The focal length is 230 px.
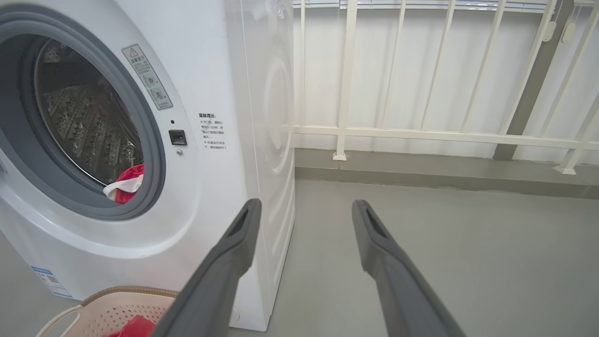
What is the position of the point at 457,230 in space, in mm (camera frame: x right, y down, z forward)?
(642, 175, 911)

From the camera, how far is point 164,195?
402 millimetres

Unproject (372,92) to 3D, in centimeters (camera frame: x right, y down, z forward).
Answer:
(41.8, -53.1, 128.8)

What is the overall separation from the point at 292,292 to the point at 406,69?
4.042 ft

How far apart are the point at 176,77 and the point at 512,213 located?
136.7cm

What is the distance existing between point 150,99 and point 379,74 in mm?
1228

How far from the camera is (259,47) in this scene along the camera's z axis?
0.36 meters

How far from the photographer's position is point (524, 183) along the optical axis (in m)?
1.13

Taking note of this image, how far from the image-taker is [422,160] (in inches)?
52.64

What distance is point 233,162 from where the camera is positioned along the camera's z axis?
1.075 ft

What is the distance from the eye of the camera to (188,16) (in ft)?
0.82

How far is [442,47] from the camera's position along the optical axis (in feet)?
3.44

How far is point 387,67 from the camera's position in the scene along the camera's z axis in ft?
4.00

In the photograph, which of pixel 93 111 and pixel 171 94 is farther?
pixel 93 111

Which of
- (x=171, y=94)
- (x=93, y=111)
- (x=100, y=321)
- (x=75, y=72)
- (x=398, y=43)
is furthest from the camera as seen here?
(x=398, y=43)

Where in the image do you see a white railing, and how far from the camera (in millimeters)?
[421,134], 1237 millimeters

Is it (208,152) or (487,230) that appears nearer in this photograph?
(208,152)

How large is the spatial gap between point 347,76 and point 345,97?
0.10 metres
